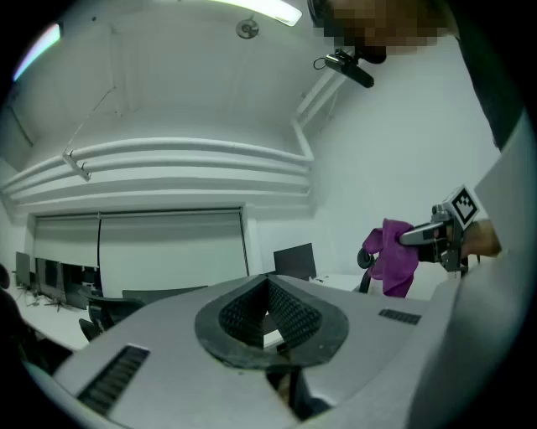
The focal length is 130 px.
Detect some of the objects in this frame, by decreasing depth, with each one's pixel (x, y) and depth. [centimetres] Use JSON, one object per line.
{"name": "white ceiling pipe", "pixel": [304, 143], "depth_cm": 133.1}
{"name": "black computer monitor", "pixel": [298, 261], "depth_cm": 125.3}
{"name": "white ceiling pipe", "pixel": [159, 161], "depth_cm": 78.9}

